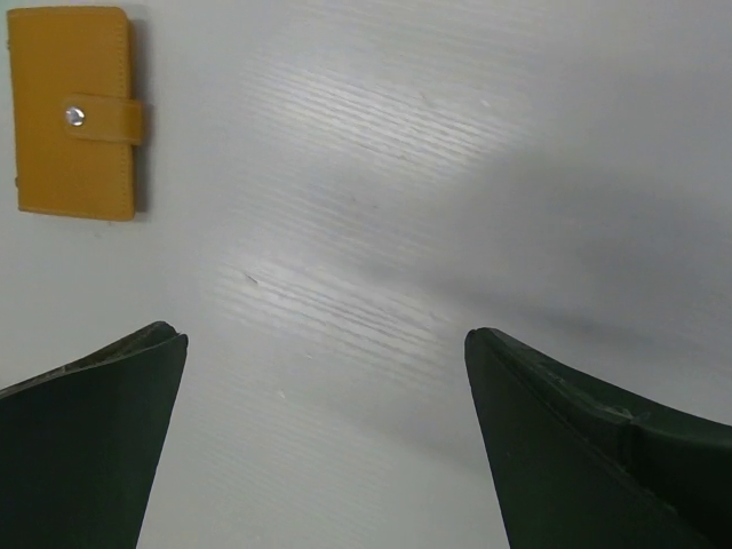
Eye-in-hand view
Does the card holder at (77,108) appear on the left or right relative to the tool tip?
Left.
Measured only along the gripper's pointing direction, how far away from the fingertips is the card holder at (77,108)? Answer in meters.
Approx. 0.141 m.
